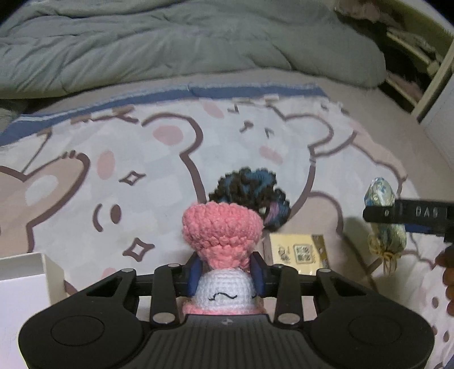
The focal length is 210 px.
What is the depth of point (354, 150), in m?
0.381
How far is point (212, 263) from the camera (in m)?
0.128
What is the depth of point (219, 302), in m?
0.111
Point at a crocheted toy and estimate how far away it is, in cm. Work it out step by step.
Pixel: (248, 188)
Edges: (223, 177), (289, 210)
Size in the image = √((289 − 223)² + (210 − 177)²) = 74 px
True size ≈ 8.7 cm
Depth = focal length × true size ÷ size in the image = 210 × 8.7 ÷ 74 = 24.7 cm
